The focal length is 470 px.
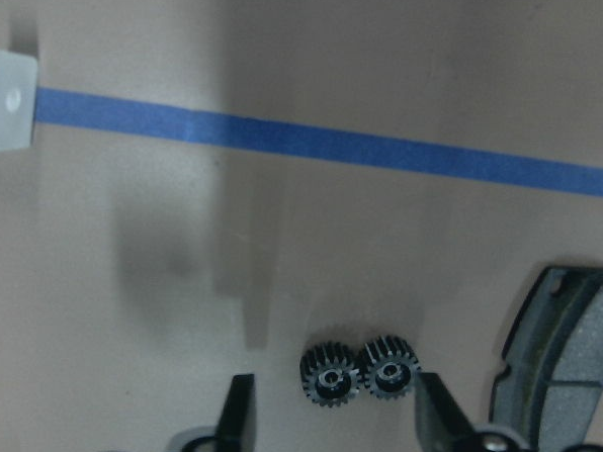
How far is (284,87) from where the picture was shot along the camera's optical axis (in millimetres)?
142

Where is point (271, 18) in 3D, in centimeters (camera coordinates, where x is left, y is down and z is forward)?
(0.9, -6.0, 13.5)

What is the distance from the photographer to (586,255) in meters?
0.17

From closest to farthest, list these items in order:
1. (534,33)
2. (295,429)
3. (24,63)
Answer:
(24,63)
(534,33)
(295,429)

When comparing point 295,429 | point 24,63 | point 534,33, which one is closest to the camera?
point 24,63

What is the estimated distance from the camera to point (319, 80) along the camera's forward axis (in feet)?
0.47

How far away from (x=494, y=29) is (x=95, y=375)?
17.6cm

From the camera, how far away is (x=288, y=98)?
143 mm

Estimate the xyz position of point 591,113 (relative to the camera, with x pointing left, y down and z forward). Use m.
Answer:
(-0.096, -0.037, 0.157)

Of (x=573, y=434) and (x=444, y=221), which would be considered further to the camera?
(x=573, y=434)

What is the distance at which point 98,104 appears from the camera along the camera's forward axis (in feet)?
0.45

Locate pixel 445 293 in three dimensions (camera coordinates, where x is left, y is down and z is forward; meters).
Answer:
(-0.053, 0.025, 0.173)

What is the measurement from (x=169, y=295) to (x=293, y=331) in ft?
0.15

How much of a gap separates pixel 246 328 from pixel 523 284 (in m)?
0.10

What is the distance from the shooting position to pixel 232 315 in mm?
166

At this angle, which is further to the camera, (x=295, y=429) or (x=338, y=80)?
(x=295, y=429)

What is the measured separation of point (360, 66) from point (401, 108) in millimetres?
19

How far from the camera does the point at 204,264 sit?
0.518 ft

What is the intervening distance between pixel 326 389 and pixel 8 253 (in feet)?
0.39

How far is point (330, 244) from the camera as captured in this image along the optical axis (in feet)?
0.53

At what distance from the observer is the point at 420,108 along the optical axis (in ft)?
0.49

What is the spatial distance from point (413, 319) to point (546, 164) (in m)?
0.07

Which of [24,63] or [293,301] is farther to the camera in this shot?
[293,301]
